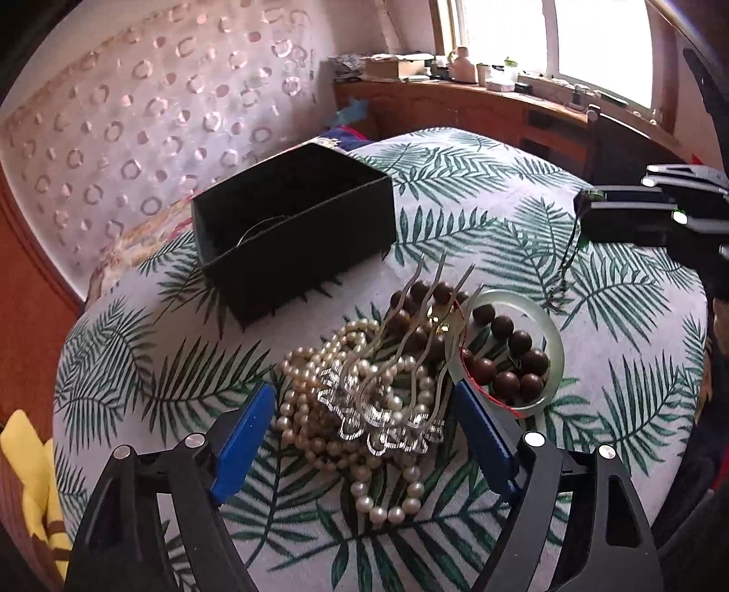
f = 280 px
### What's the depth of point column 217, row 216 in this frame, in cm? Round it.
Approximately 22 centimetres

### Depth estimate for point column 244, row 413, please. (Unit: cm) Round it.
Approximately 9 centimetres

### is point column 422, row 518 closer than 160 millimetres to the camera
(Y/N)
Y

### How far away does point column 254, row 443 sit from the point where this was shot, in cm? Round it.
Approximately 9 centimetres

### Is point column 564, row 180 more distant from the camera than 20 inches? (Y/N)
N

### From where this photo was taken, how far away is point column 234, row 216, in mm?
Approximately 228 millimetres

